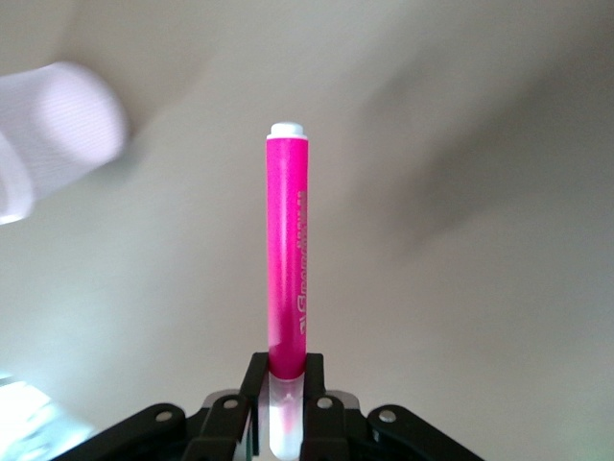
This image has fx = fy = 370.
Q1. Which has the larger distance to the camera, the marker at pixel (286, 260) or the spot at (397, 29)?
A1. The spot at (397, 29), it's more distant.

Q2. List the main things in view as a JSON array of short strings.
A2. ["pink marker", "black gripper", "white textured cylindrical object", "shiny pale-blue object", "plain pale surface"]

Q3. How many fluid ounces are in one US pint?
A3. There are 16 US fluid ounces in one US pint.

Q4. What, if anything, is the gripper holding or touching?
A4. The gripper is holding a marker between its fingers.

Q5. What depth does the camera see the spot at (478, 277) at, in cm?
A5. Roughly 27.5 cm.

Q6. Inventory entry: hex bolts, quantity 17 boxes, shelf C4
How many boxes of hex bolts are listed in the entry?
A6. 17 boxes

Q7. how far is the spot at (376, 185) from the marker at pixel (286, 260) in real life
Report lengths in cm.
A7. That's roughly 14.1 cm.

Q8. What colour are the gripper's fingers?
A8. The gripper's fingers are black.

